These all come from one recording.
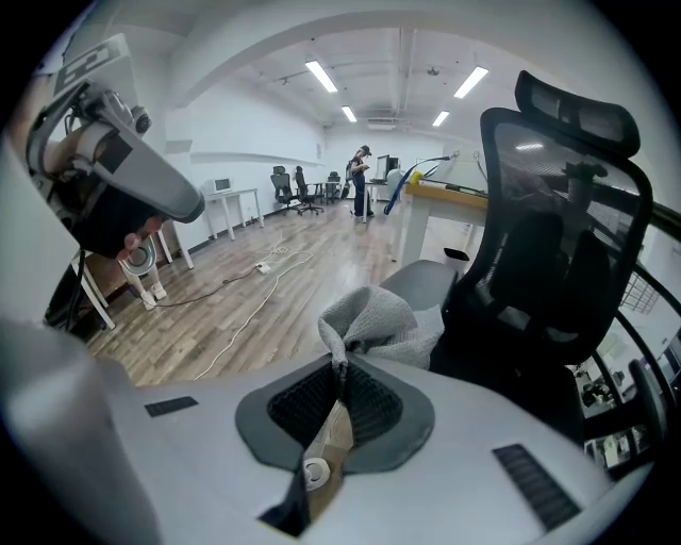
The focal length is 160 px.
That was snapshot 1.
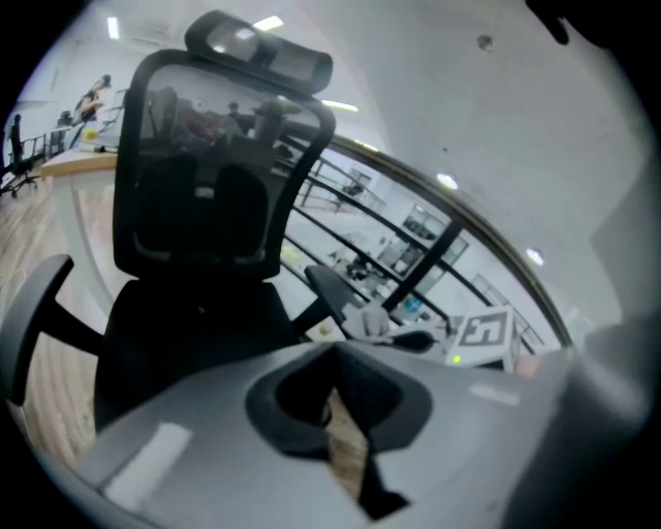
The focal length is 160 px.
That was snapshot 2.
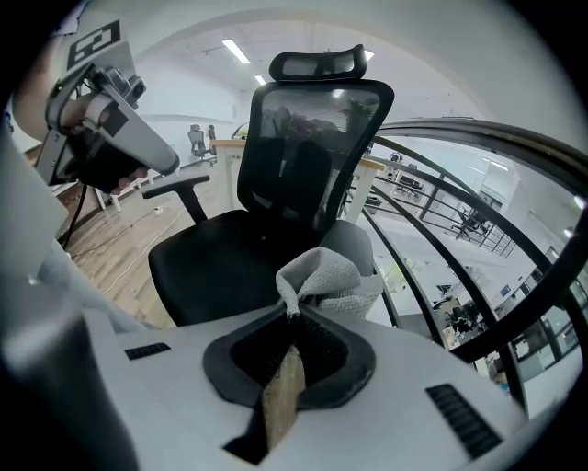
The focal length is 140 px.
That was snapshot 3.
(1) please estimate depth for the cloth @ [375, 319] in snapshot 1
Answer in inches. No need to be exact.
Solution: 5 inches.
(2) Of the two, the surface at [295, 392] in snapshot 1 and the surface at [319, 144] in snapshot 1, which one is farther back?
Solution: The surface at [319, 144] in snapshot 1.
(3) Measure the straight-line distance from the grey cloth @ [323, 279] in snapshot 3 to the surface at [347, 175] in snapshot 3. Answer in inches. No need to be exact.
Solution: 14 inches.
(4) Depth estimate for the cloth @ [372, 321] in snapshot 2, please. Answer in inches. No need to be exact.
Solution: 10 inches.
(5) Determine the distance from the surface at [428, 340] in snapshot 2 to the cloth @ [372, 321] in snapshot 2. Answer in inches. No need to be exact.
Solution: 4 inches.
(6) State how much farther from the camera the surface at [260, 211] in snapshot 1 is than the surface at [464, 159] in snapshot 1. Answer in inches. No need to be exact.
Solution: 93 inches.
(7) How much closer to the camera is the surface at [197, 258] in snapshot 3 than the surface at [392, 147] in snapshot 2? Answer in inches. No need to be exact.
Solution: 111 inches.
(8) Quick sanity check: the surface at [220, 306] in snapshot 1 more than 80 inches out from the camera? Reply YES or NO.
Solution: NO.
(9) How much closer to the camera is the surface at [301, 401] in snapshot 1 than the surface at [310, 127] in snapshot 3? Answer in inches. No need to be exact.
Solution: 12 inches.
